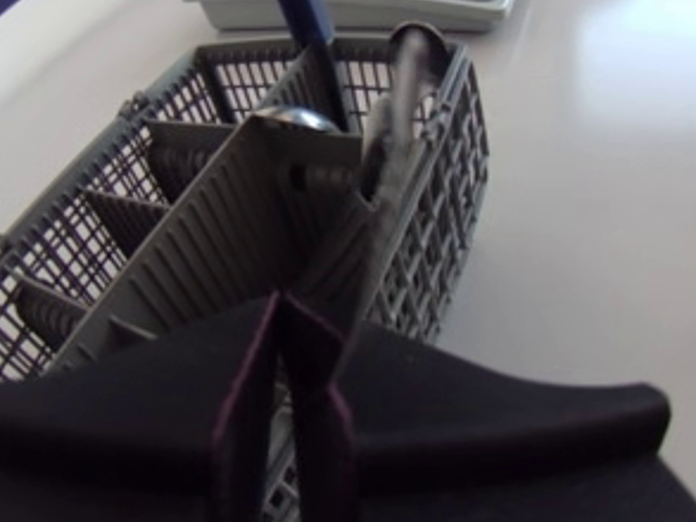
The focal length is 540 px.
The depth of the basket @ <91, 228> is 0.23m.
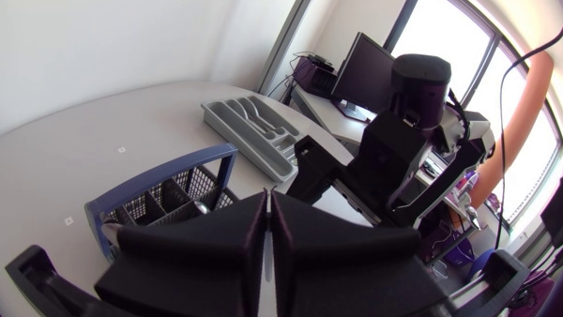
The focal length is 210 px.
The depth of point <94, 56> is 0.39m.
